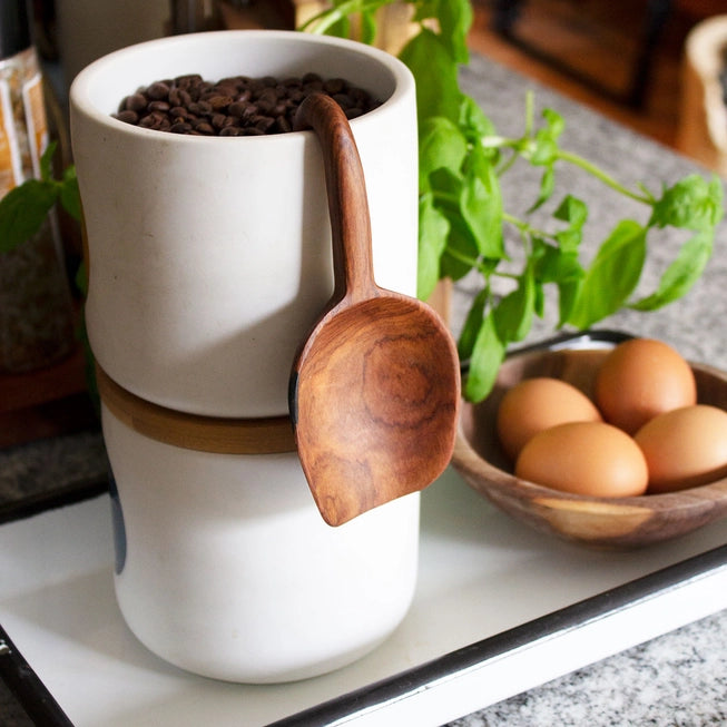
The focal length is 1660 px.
Which of the two, the brown egg at column 585, row 461 or the olive wood spoon at column 366, row 361, is further from the camera?

The brown egg

Of the two, the spoon handle at column 343, row 197 and the surface at column 68, row 13, which one is farther back?

The surface at column 68, row 13

So how far is the ceramic jar rim at column 199, row 40 from the olive wood spoon at column 366, row 361? No need to be exact. Say it as you would aloud.

Fifteen centimetres

How far away does the ceramic jar rim at column 199, row 40 sit from the point where this was shot? No need to be exact. Say it as you would aloud.

Sixty-seven centimetres

How far does the camera sit from the surface at column 35, row 387? No need to be exact. Say it as you would aloud.

Eighty-six centimetres

